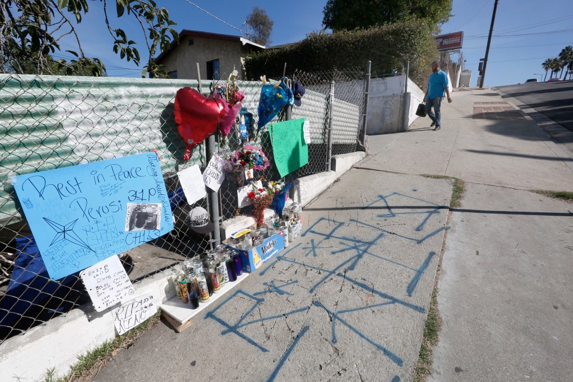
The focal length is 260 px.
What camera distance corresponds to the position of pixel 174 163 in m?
2.41

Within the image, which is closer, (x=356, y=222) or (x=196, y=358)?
(x=196, y=358)

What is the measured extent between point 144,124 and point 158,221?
82cm

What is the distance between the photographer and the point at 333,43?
10.4m

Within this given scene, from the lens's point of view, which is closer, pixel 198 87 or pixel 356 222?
pixel 198 87

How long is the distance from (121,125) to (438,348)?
9.36ft

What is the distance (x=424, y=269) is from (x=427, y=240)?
567 mm

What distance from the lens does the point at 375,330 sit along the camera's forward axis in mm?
1961

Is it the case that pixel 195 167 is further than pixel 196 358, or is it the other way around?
pixel 195 167

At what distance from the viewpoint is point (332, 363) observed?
175 cm

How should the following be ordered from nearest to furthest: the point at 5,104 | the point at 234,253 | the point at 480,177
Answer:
the point at 5,104 < the point at 234,253 < the point at 480,177

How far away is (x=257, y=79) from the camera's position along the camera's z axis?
13.4 meters

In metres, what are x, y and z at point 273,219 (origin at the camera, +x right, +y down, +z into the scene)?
(-0.17, 0.38, 3.47)

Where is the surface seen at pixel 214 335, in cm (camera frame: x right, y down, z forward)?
(-55, 111, 201)

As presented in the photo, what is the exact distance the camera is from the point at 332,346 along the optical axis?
1.86 meters

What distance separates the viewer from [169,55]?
52.5ft

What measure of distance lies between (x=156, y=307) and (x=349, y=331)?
62.8 inches

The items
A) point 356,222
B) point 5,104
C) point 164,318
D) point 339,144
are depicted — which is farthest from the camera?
point 339,144

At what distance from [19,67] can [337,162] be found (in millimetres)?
4457

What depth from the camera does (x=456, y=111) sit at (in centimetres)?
1105

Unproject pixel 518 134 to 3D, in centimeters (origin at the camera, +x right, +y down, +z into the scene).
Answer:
(632, -153, 714)

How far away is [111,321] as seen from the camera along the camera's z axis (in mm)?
1948

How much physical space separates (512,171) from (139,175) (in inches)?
240
